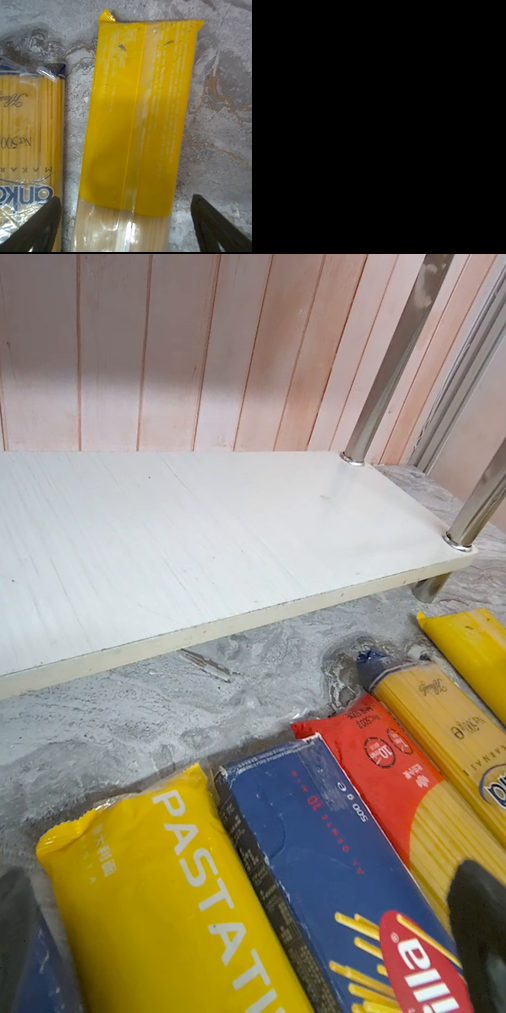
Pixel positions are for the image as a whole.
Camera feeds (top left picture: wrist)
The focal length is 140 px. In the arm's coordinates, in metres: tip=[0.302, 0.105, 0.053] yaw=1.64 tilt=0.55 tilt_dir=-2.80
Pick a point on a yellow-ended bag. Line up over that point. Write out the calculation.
Yellow-ended bag: pixel (137, 122)
Spot straight below the gripper: (126, 192)
Offset right in the image ≈ 0.009 m
Offset up in the image ≈ 0.053 m
Image right, in the arm's axes = (cos(yaw), sin(yaw)) = (cos(1.64), sin(1.64)) = (-0.069, 0.998)
Image up, in the arm's axes = (-sin(yaw), cos(yaw)) = (-0.998, -0.069)
Move = offset right × image right + offset up × image up = 0.009 × (-0.069, 0.998) + 0.053 × (-0.998, -0.069) = (-0.054, 0.005) m
Target = tip + move = (0.302, 0.105) + (-0.054, 0.005) = (0.248, 0.110) m
Distance to move = √((-0.054)² + 0.005²) = 0.054 m
Lined up already (within 0.02 m)? 0.054 ≥ 0.02, so no
